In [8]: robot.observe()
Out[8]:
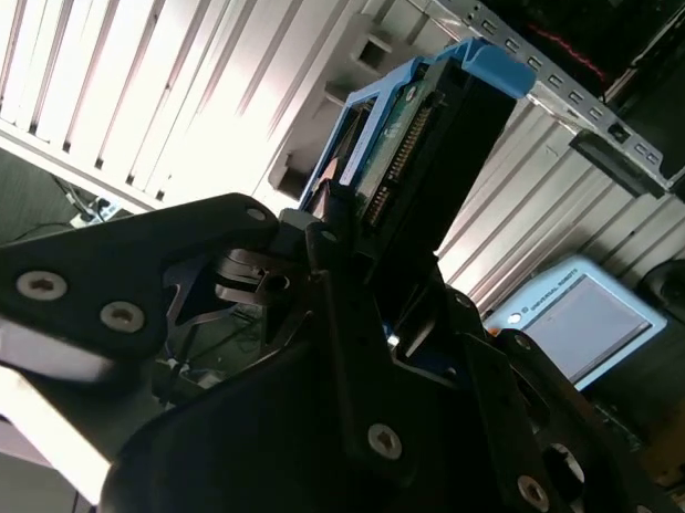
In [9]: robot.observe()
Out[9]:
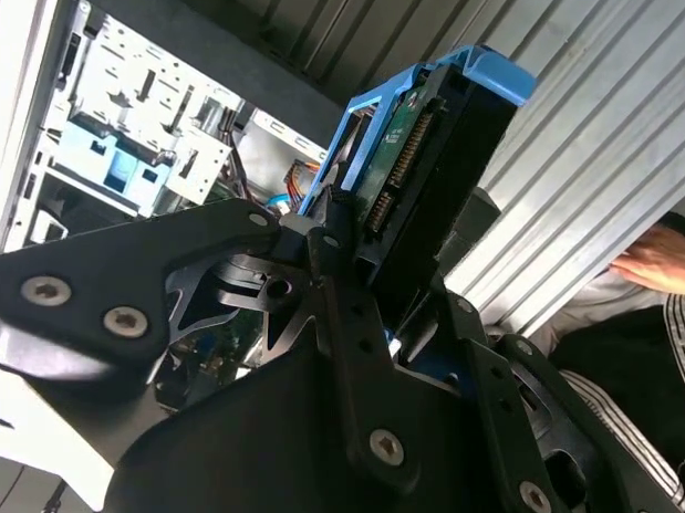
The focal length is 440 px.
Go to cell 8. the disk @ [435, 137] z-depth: 11.5 centimetres
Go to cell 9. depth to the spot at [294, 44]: 46.0 centimetres
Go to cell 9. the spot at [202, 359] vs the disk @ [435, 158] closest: the disk @ [435, 158]
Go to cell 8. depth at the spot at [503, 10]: 31.9 centimetres
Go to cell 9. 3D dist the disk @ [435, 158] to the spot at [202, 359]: 58.7 centimetres
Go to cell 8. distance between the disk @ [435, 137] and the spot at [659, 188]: 37.5 centimetres
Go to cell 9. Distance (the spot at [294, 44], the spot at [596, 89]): 33.8 centimetres
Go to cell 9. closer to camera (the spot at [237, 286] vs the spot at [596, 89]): the spot at [237, 286]
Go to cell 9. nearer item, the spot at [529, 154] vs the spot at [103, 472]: the spot at [103, 472]
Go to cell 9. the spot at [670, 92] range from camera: 48.4 centimetres
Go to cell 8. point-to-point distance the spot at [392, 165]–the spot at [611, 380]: 218.3 centimetres
